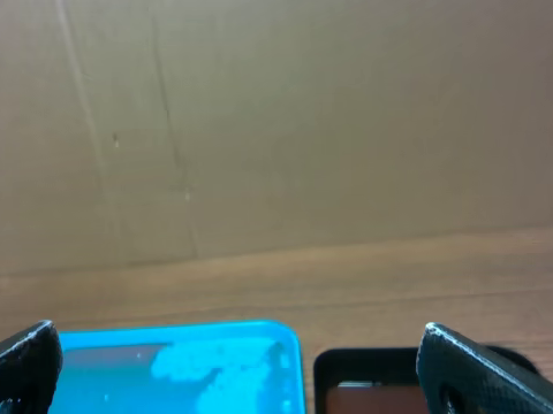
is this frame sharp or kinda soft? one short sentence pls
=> It's somewhat soft, with little fine detail visible.
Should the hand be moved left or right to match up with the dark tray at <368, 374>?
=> right
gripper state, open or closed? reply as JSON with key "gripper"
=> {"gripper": "open"}
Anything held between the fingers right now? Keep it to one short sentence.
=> No, the gripper fingers are apart with nothing between them.
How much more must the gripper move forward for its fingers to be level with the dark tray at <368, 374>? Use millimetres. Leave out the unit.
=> 194
